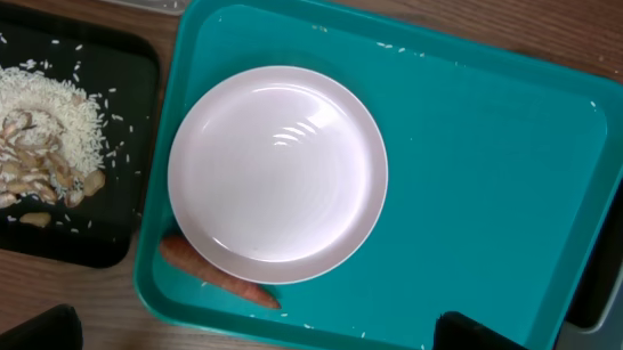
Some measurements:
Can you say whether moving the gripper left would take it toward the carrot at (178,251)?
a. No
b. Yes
b.
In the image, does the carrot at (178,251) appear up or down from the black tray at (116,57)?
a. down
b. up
a.
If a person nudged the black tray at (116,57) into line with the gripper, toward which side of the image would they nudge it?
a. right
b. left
a.
